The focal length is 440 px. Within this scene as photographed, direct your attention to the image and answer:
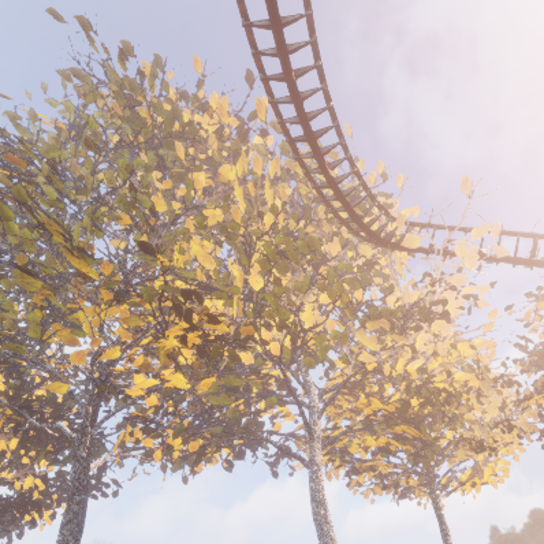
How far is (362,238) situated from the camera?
2423cm

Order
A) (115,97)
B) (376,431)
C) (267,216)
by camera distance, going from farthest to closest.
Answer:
(115,97) > (376,431) > (267,216)

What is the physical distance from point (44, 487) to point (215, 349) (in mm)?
17009

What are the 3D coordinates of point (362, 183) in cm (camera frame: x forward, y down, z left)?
(2102, -409, -444)

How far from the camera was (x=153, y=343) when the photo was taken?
77.4 ft

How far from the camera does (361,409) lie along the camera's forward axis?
33548 millimetres

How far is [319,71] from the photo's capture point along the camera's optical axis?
17153 millimetres

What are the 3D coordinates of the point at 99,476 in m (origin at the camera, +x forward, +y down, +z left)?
(34.48, 16.03, 13.20)

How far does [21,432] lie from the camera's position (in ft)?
110

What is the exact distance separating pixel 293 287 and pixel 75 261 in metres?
10.5

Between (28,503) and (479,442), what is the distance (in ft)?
102

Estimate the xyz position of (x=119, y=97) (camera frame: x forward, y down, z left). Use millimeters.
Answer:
(32888, -11394, 9850)

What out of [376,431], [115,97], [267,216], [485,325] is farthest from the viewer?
[115,97]

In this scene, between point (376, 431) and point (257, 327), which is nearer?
point (257, 327)

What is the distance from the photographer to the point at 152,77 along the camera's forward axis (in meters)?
31.5

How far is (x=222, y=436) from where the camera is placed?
3020 centimetres

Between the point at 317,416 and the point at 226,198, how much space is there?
13728 mm

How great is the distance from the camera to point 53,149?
98.9ft

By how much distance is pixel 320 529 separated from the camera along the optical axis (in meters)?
21.2

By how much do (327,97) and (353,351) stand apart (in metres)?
20.6

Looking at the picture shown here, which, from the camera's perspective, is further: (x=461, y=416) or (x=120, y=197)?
(x=461, y=416)

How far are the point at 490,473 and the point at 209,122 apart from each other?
35621 mm

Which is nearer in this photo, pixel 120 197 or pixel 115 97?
pixel 120 197
